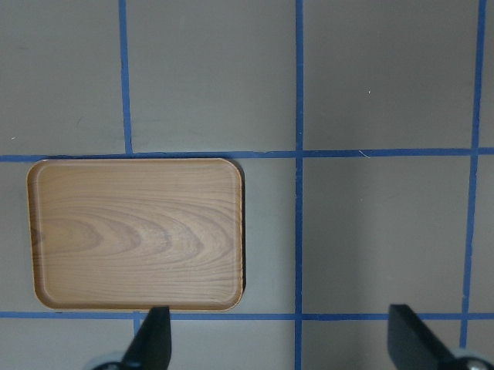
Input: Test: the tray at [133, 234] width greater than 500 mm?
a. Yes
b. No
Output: b
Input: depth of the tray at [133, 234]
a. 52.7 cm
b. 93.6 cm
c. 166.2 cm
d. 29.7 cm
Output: a
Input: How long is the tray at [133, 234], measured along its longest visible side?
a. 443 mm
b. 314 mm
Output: b
